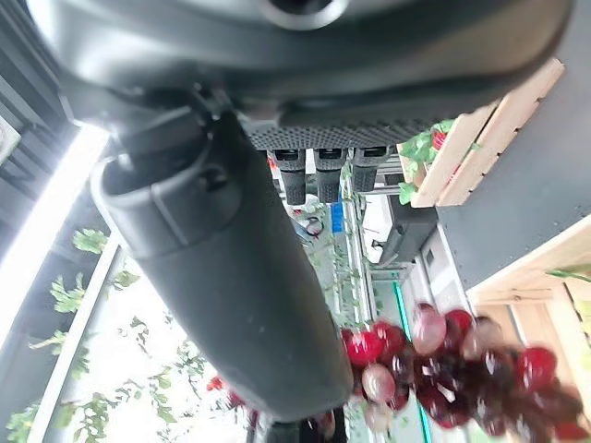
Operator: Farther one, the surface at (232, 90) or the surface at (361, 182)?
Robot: surface at (361, 182)
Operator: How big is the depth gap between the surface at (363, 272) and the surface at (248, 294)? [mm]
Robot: 937
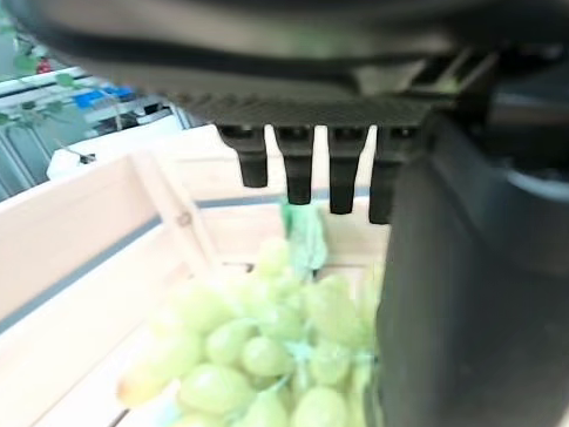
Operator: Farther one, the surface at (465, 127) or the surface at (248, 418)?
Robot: surface at (248, 418)
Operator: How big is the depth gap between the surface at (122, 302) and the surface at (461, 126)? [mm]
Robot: 235
